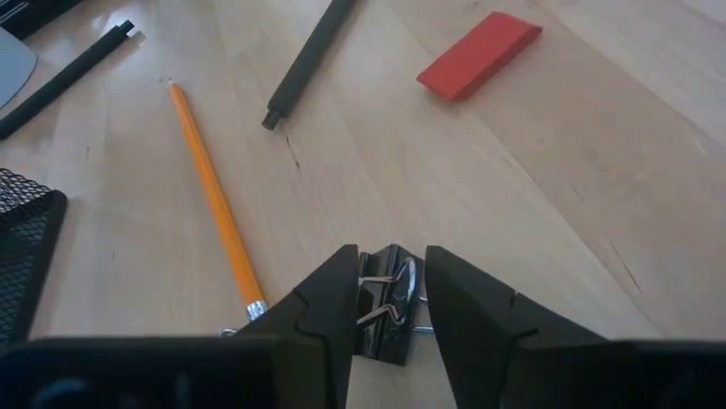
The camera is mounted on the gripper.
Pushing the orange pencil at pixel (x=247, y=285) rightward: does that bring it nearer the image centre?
yes

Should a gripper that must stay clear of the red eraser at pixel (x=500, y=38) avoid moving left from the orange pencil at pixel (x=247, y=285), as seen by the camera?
no

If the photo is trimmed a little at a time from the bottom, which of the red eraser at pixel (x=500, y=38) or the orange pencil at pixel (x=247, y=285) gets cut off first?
the orange pencil

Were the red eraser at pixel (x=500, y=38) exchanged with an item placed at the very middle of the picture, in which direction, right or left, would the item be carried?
right

